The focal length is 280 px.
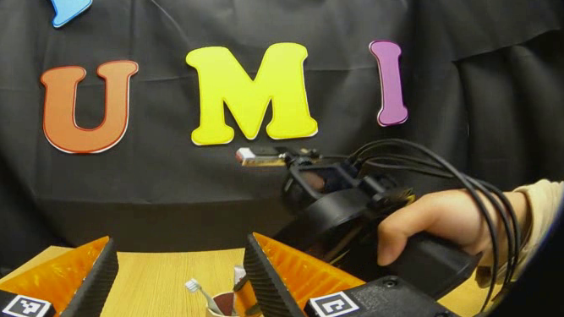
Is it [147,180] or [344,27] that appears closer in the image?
[147,180]

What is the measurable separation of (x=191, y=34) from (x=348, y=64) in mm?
477

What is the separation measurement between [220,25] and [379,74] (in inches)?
20.15

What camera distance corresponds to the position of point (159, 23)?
0.601m

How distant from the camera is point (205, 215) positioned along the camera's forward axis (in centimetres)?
64.8

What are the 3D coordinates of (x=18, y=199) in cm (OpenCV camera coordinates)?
(-65.6, 15.7, 44.4)

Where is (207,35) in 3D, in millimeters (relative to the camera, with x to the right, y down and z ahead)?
(-182, -377, 642)

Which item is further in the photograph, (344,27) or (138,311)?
(344,27)

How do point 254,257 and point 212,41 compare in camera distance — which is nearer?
point 254,257

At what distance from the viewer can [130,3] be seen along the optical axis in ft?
1.860

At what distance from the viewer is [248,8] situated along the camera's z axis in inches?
26.82

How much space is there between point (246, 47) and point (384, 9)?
55.2 centimetres

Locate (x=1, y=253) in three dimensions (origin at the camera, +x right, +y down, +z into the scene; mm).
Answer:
(-705, 349, 391)

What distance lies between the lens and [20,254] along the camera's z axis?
436 mm

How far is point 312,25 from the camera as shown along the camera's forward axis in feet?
2.443

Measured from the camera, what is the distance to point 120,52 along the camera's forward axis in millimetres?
567

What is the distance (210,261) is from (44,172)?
50.0 cm

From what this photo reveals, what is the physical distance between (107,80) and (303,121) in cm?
53.7

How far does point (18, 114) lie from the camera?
1.403ft

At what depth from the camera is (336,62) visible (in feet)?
2.500

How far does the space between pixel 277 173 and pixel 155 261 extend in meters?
0.397
